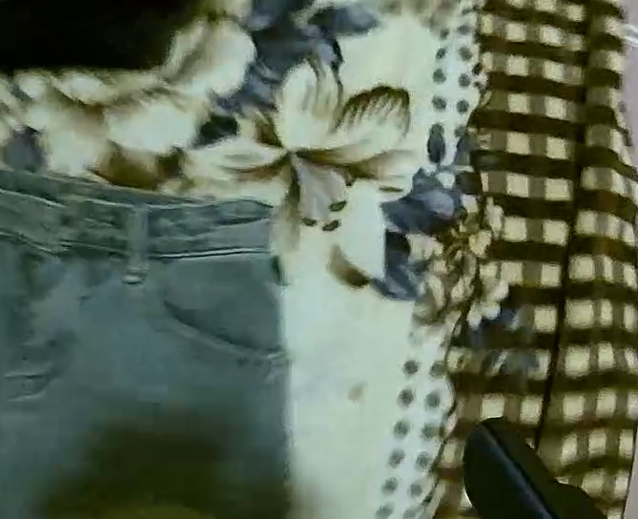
**Question:** Please give distance of the brown checked blanket at <545, 218> from the waistband at <77, 209>. Answer in cm.
**Answer:** 29.2 centimetres.

**Question:** i need the depth for the waistband at <77, 209>
Answer in cm.
**Answer:** 35.0 centimetres.

**Question:** Compute the depth of the brown checked blanket at <545, 218> in camera coordinates. Answer in cm.
**Answer:** 33.6 centimetres.

**Question:** what is distance between the point at <552, 317> and the point at <624, 449>
Answer in cm.
**Answer:** 10.2 centimetres.

